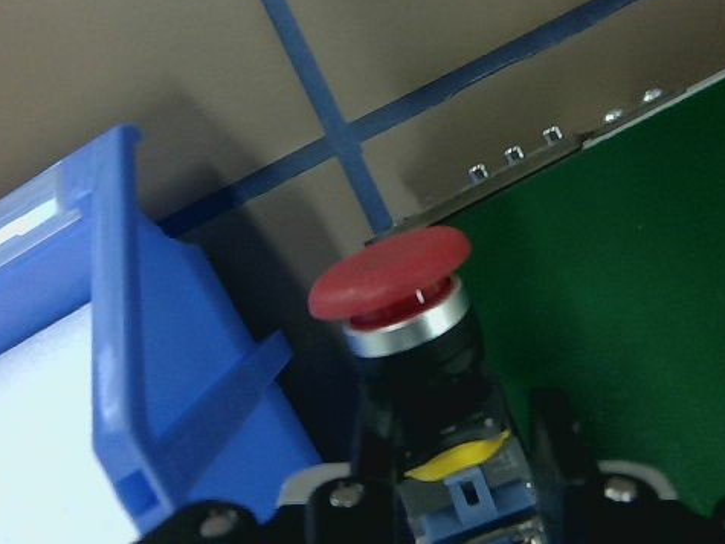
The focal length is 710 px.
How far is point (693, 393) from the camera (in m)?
0.234
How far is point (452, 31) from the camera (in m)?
0.307
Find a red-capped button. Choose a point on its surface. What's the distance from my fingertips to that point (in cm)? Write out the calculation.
Where the fingertips would meet: pixel (460, 434), depth ≈ 16.0 cm
Red-capped button: pixel (373, 288), depth ≈ 14.9 cm
Ahead = object depth - fingertip depth = 14.9 - 16.0 = -1.1 cm
Right of the fingertips ≈ -1.9 cm
Down from the fingertips ≈ -3.5 cm
Straight-line distance = √(ahead² + right² + down²) = √((-1.1)² + (-1.9)² + (-3.5)²) = 4.1 cm
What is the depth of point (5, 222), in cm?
26.6
